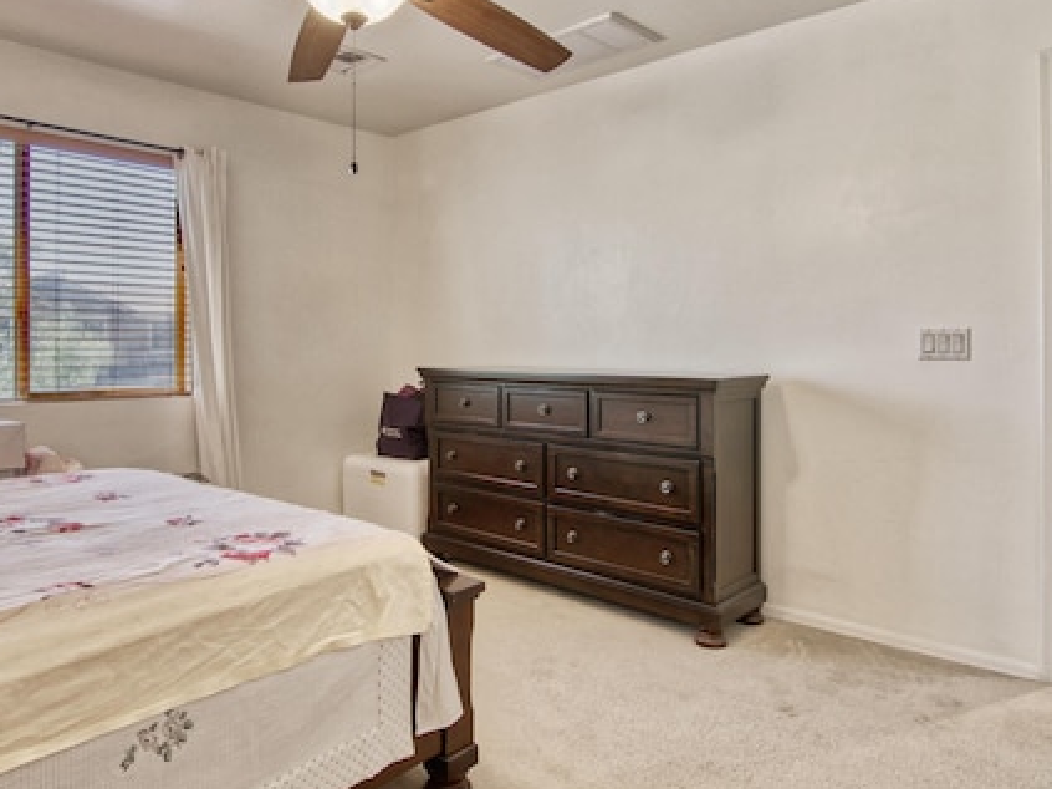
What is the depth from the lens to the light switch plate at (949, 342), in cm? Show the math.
Edge pixels: (919, 344), (972, 344)
Real size across the line of sight ≈ 20.0 cm
Size in pixels = 972 − 919 = 53 px
Focal length ≈ 750 px
Depth = focal length × real size / size in pixels = 750 × 20.0 / 53 = 283.0 cm
